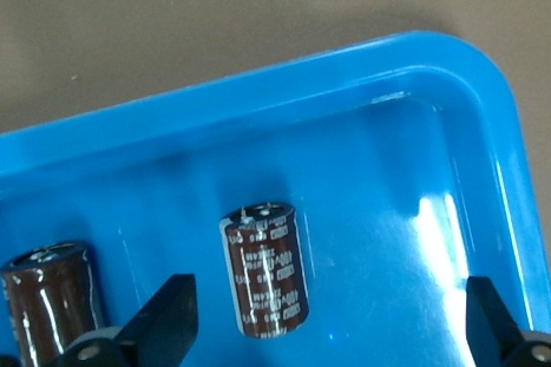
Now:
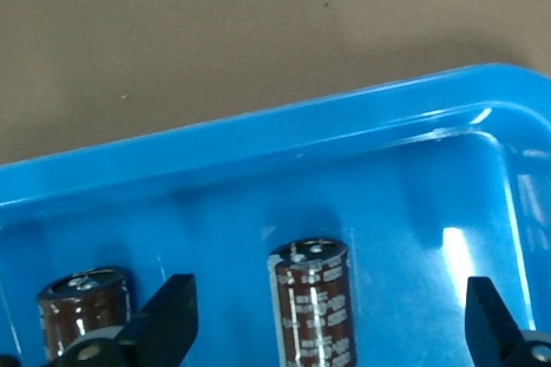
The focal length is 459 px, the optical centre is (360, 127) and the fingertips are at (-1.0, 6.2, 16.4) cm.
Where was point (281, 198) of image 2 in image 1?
[232, 167]
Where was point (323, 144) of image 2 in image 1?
[274, 110]
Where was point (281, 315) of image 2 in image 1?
[233, 273]
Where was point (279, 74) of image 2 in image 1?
[224, 50]
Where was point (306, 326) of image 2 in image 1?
[256, 281]
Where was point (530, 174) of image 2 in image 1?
[459, 136]
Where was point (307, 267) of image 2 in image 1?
[254, 226]
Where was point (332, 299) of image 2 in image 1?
[279, 255]
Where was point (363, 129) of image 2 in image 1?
[310, 94]
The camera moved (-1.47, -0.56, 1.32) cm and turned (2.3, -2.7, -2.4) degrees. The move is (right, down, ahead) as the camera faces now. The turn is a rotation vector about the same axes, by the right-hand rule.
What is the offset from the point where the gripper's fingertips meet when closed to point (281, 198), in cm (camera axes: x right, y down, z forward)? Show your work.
Same point in image 1: (232, 167)
Lens distortion: small
Corrected for the turn = (232, 167) rotated by (-2.3, 2.7, 2.4) degrees = (253, 180)
Disparity in x = 253 - 281 = -28 px
Pixels from centre = 253 - 360 = -107 px
Depth = (focal length * move right - pixels from centre * move ahead) / disparity = (459 * (-1.47) - (-107) * 1.32) / (-28) = (-674.73 - (-141.24)) / (-28) = -533.49 / (-28) = 19.1 cm
Right of the camera = (x - centre x) * depth / focal length = (281 - 360) * 19.1 / 459 = -3.3 cm
Down from the camera = (y - centre y) * depth / focal length = (198 - 127) * 19.1 / 459 = 3.0 cm
Offset = (right, down, depth) - fingertips = (-3.3, 3.0, 19.1) - (-1.0, 6.2, 16.4) = (-2.3, -3.2, 2.7) cm
Would the fingertips close on that exact spot? no
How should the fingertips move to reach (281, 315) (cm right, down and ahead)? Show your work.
Same point in image 1: (233, 273)
Lens distortion: small
Corrected for the turn = (233, 273) rotated by (-2.3, 2.7, 2.4) degrees = (248, 287)
Disparity in x = 248 - 281 = -33 px
Pixels from centre = 248 - 360 = -112 px
Depth = (focal length * move right - pixels from centre * move ahead) / disparity = (459 * (-1.47) - (-112) * 1.32) / (-33) = (-674.73 - (-147.84)) / (-33) = -526.89 / (-33) = 16.0 cm
Right of the camera = (x - centre x) * depth / focal length = (281 - 360) * 16.0 / 459 = -2.8 cm
Down from the camera = (y - centre y) * depth / focal length = (315 - 127) * 16.0 / 459 = 6.6 cm
Offset = (right, down, depth) - fingertips = (-2.8, 6.6, 16.0) - (-1.0, 6.2, 16.4) = (-1.8, 0.4, -0.4) cm
Would the fingertips close on that exact spot? yes
